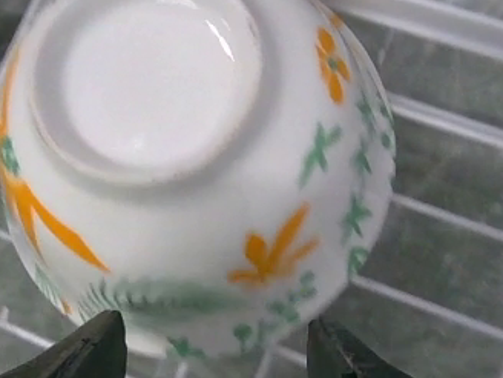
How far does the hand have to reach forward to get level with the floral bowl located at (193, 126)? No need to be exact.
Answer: The approach depth from the fingertips to the floral bowl located at (193, 126) is about 1 inch.
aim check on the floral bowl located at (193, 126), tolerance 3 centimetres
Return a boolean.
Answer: false
